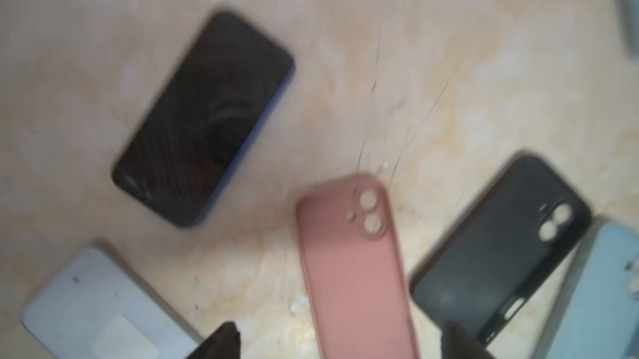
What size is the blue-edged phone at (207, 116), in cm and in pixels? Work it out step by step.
Actual size: about 14.6 cm
Edge pixels: (148, 208), (262, 32)
Size in the image = sqrt((262 - 148)^2 + (208 - 32)^2) = 210 px
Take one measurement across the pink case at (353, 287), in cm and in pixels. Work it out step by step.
Actual size: about 7.7 cm
Edge pixels: (308, 296), (405, 277)
Size in the image = sqrt((405 - 308)^2 + (296 - 277)^2) = 99 px
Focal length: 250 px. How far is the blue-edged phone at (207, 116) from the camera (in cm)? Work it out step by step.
Distance from the camera = focal length * actual size / size in the image = 250 * 14.6 / 210 = 17.4 cm
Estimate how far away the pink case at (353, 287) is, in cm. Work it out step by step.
Distance from the camera = focal length * actual size / size in the image = 250 * 7.7 / 99 = 19.4 cm
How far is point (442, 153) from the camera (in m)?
0.203
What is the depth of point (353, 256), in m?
0.197
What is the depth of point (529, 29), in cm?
20.9
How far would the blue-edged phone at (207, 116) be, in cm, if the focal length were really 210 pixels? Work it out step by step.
Distance from the camera = focal length * actual size / size in the image = 210 * 14.6 / 210 = 14.6 cm
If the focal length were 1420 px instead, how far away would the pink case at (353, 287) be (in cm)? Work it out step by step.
Distance from the camera = focal length * actual size / size in the image = 1420 * 7.7 / 99 = 110.4 cm
